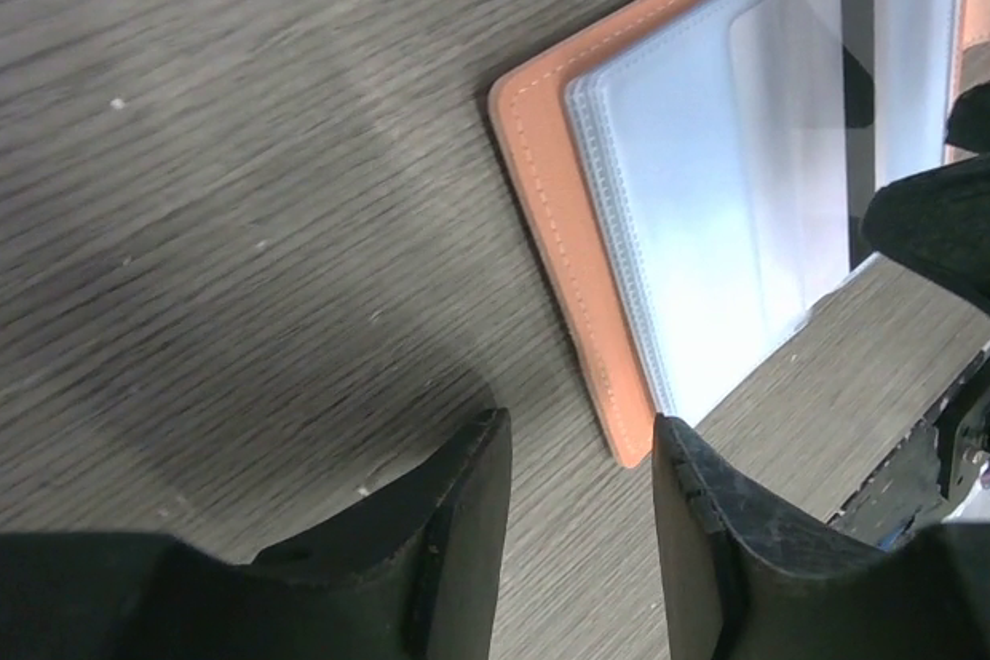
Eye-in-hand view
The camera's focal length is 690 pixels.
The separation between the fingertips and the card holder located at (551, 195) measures 0.049 meters.
